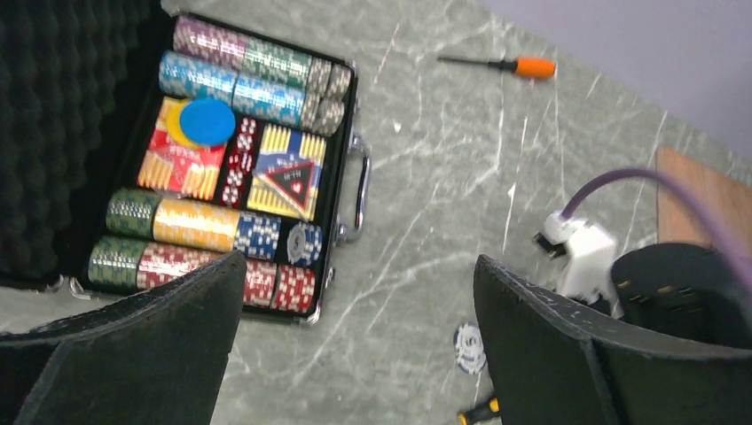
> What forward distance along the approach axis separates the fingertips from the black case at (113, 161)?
roughly 0.160 m
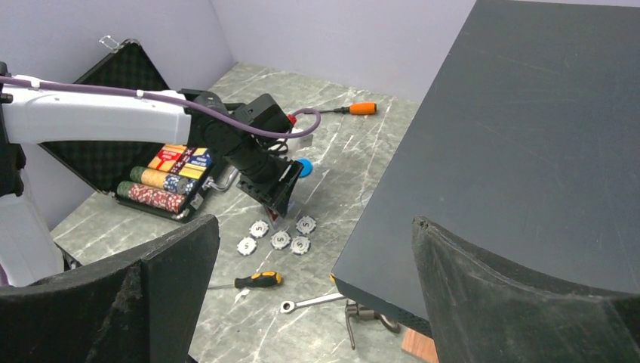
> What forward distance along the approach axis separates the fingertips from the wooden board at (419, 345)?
roughly 0.041 m
